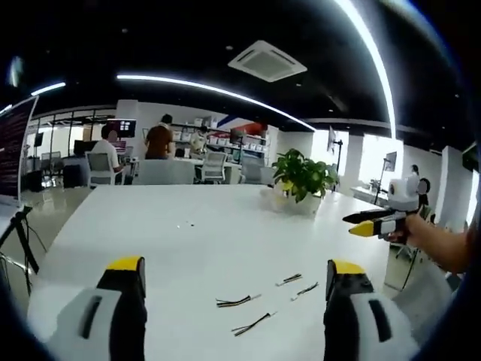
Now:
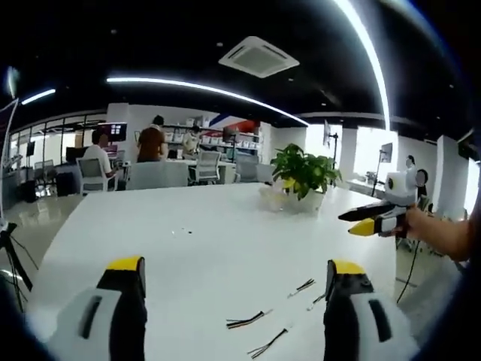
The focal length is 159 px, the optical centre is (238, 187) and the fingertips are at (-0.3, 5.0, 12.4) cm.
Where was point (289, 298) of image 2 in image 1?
[275, 288]
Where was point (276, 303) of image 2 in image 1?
[263, 290]
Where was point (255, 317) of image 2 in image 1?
[242, 300]
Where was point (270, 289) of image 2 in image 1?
[259, 278]
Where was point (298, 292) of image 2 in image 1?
[285, 284]
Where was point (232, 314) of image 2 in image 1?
[222, 296]
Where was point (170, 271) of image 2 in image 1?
[171, 258]
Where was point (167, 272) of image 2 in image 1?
[169, 259]
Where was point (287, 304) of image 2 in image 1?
[273, 293]
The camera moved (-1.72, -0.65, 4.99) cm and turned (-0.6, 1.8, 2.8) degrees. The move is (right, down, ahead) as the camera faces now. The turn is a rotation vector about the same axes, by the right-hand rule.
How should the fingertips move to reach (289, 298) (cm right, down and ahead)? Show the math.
In image 1: (275, 288)
Lens distortion: too large to triangulate
Depth ≈ 24.6 cm
Right of the camera ≈ 10.1 cm
Down from the camera ≈ 22.1 cm
Offset = (right, down, depth) - fingertips = (10.1, 22.1, 24.6) - (-0.3, 5.0, 12.4) = (10.4, 17.1, 12.2) cm
Would closing now pinch that exact spot? no
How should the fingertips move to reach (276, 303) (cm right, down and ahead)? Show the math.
In image 1: (263, 290)
Lens distortion: too large to triangulate
Depth ≈ 23.7 cm
Right of the camera ≈ 7.2 cm
Down from the camera ≈ 22.0 cm
Offset = (right, down, depth) - fingertips = (7.2, 22.0, 23.7) - (-0.3, 5.0, 12.4) = (7.5, 17.0, 11.3) cm
Would closing now pinch that exact spot? no
